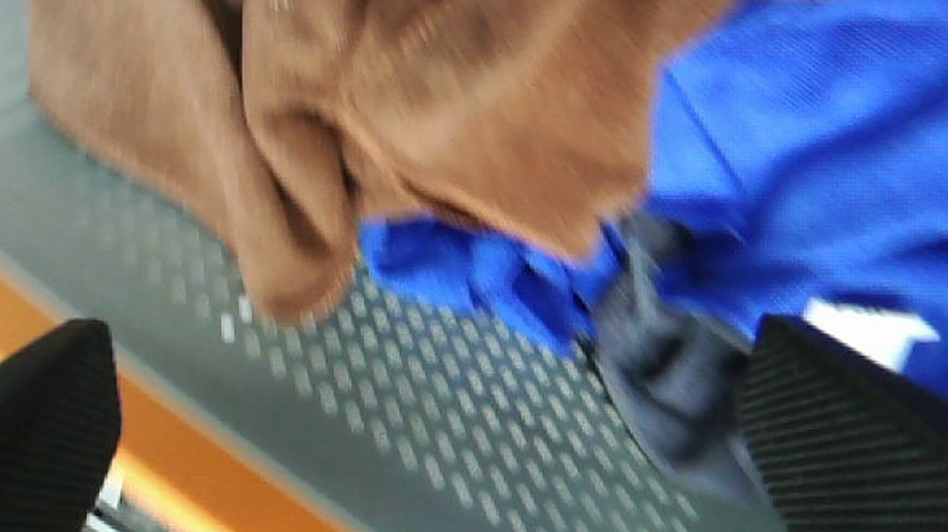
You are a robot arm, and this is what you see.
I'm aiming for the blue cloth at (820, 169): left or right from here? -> Hmm, right.
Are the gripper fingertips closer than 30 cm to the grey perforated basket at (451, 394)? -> Yes.
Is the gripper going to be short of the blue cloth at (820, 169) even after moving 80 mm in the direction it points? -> Yes.
